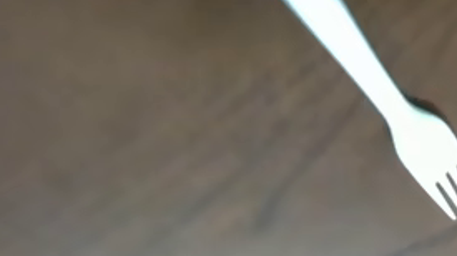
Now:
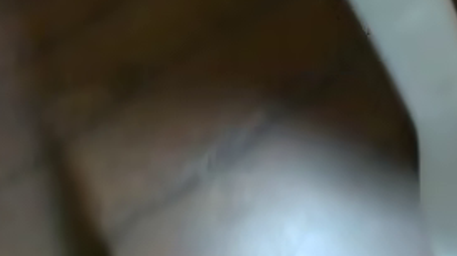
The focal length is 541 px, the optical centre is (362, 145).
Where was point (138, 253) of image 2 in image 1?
[290, 198]
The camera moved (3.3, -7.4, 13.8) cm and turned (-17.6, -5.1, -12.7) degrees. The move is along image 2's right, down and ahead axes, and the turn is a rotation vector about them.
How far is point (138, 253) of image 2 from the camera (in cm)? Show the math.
In image 1: (290, 198)
Lens distortion: small
With the camera's turn undone = (290, 198) rotated by (17.6, 5.1, 12.7) degrees = (346, 19)
Shift in y = 19 - 253 = -234 px
Pixels from centre = 19 - 145 = -126 px
Depth = (focal length * move down - pixels from centre * move ahead) / shift = (541 * (-7.4) - (-126) * 13.8) / (-234) = (-4003.4 - (-1738.8)) / (-234) = -2264.6 / (-234) = 9.7 cm
